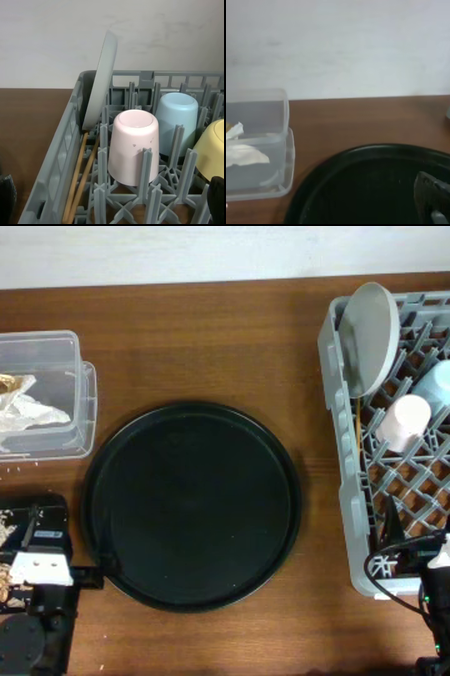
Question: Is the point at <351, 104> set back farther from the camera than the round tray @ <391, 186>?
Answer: yes

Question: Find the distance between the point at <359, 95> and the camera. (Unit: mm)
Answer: approx. 669 millimeters

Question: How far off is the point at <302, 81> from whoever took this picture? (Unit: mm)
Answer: approx. 608 millimeters

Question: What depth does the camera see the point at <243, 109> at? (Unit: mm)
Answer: approx. 425 millimeters

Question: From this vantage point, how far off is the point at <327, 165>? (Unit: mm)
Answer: approx. 354 millimeters

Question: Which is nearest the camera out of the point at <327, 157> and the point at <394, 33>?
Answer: the point at <327, 157>

